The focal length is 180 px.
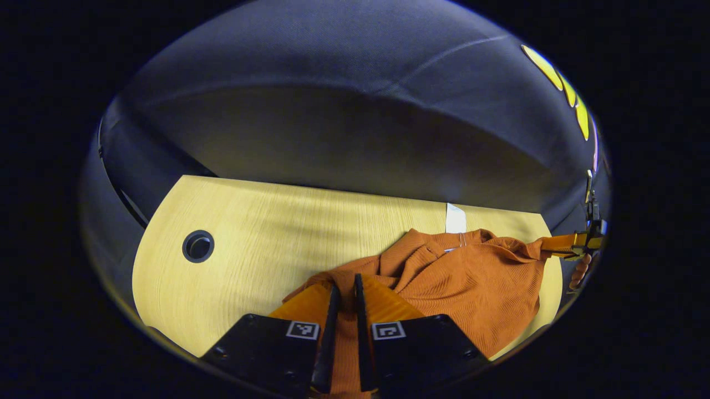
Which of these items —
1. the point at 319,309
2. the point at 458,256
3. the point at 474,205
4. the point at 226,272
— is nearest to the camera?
the point at 319,309

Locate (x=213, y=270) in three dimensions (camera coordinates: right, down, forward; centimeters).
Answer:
(-19.6, 10.6, 17.1)

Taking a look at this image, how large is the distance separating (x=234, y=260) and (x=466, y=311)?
13.75 inches

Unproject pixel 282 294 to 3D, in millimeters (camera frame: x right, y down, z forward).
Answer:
(-89, 128, 180)

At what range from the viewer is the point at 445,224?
0.965 feet

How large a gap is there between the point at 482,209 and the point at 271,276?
45.5cm

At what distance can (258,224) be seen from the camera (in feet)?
0.806

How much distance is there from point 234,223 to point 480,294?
0.422m

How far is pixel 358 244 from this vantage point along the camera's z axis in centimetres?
24.6

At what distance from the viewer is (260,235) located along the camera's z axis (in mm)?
233

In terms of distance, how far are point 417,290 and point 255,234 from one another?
24.6 cm

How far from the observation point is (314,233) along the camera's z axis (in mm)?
251

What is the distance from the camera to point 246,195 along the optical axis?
10.89 inches

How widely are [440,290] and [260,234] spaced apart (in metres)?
0.276

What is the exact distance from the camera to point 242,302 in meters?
0.156

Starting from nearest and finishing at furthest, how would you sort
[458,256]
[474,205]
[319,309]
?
[319,309] < [458,256] < [474,205]

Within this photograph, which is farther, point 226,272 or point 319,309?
point 226,272

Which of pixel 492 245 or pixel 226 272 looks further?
pixel 492 245

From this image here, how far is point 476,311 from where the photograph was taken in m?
0.177

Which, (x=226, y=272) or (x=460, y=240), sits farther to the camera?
(x=460, y=240)

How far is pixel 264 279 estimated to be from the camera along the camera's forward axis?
18.9cm

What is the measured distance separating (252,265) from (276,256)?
3.9cm

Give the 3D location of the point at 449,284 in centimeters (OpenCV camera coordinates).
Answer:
(13.6, 13.3, 20.5)
